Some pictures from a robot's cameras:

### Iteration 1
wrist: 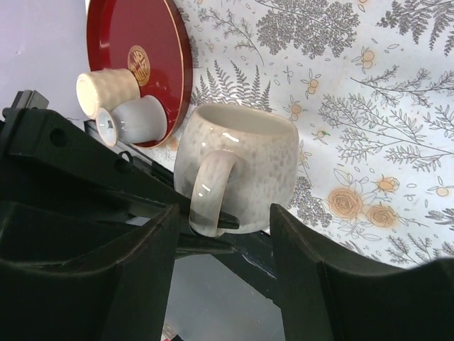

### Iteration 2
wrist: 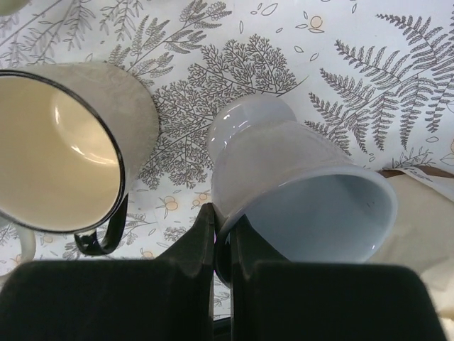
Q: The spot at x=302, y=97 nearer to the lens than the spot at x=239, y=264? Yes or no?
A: no
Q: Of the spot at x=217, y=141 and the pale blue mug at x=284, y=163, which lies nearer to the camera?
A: pale blue mug at x=284, y=163
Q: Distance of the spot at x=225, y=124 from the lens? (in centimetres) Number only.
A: 20
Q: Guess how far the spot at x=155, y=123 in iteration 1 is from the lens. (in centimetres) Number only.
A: 49
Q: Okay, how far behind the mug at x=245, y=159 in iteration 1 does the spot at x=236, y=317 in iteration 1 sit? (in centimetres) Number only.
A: 39
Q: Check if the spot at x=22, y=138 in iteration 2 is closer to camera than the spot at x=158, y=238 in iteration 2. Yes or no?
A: yes
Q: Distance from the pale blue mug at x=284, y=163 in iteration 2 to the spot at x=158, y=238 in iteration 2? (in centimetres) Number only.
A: 19
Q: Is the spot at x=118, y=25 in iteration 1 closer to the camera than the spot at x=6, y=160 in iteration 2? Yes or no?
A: no
